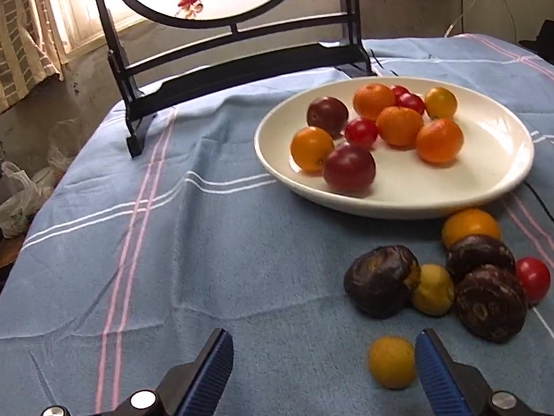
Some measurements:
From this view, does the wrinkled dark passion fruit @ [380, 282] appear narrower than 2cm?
No
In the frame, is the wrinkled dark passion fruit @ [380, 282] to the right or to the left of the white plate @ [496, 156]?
Left
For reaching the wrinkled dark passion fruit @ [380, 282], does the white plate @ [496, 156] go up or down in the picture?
Down
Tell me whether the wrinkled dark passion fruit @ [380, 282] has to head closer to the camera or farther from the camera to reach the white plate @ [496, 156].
Farther
